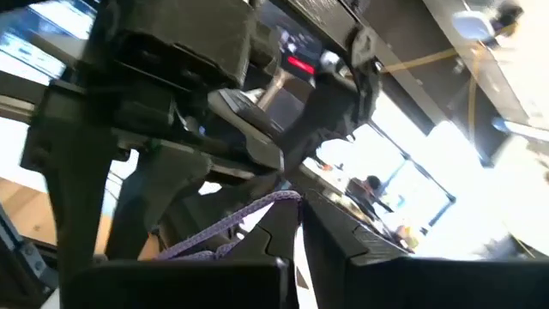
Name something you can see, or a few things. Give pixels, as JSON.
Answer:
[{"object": "purple cord", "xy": [232, 224]}]

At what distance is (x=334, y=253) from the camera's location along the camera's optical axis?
65mm

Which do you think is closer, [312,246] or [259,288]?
[259,288]

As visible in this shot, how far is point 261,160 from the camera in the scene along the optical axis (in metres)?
0.18

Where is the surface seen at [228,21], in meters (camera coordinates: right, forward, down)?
(-0.019, 0.117, -0.057)

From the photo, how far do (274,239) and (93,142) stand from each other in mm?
100

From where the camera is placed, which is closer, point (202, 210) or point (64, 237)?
point (64, 237)

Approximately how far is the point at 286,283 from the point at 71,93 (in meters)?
0.13

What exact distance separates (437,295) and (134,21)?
11.5cm

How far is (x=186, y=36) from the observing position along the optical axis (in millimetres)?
106

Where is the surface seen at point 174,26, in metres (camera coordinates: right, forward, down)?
(-0.038, 0.104, -0.049)

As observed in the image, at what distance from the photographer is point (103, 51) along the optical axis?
0.386ft

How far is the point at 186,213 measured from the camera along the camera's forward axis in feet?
1.01

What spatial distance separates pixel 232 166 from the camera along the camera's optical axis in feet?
0.58

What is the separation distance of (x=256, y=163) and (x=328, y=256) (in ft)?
0.38

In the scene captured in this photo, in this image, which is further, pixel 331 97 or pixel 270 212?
pixel 331 97

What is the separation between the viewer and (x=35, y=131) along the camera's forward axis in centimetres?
10.6

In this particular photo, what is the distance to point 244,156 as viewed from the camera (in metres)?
0.17
